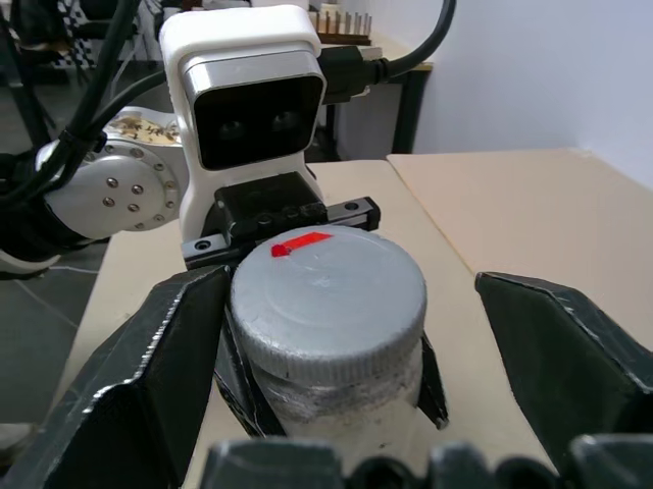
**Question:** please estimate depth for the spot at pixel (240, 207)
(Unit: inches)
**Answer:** 5.6

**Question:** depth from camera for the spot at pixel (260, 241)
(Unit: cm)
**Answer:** 13.4

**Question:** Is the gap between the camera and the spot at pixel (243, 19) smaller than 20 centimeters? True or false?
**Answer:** True.

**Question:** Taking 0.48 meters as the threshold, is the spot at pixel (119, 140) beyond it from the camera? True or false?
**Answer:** False.

